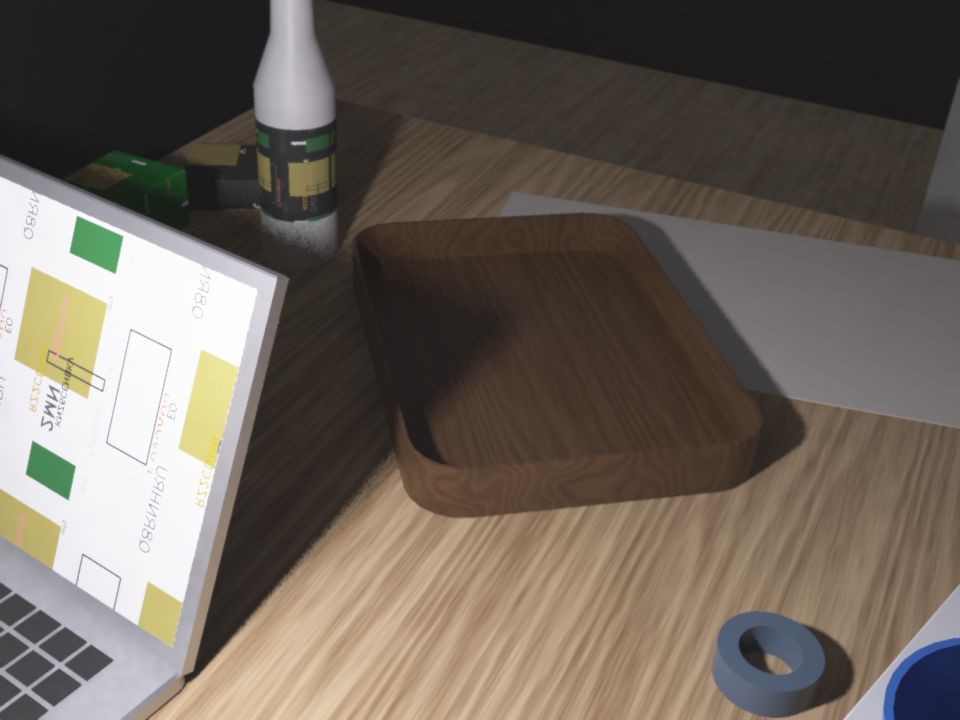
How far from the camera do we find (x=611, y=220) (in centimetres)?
94.4

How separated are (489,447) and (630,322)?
0.623ft

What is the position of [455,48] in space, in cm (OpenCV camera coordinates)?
(-8.7, -111.1, 422.0)

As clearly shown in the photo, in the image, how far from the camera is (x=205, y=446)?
54.7cm

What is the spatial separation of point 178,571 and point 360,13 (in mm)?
4195

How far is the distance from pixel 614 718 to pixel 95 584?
26.5 centimetres

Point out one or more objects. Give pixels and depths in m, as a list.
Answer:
- tray (544, 367): 0.817 m

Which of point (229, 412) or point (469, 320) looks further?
point (469, 320)

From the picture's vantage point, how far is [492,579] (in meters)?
0.647

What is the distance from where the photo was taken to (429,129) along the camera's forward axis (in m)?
1.169

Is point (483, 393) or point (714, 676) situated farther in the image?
point (483, 393)

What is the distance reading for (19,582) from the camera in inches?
24.01

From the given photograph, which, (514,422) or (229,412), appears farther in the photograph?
(514,422)

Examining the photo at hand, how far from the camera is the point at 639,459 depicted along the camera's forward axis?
2.264ft

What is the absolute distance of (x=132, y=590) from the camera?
57.8 cm

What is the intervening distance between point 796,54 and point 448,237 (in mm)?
3281

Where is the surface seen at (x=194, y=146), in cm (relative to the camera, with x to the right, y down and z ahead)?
(-25.0, -18.7, 103.7)

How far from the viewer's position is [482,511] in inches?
27.02
